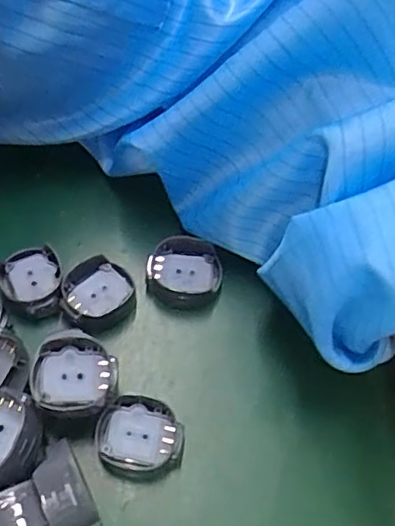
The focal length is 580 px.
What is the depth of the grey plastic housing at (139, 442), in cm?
19.6
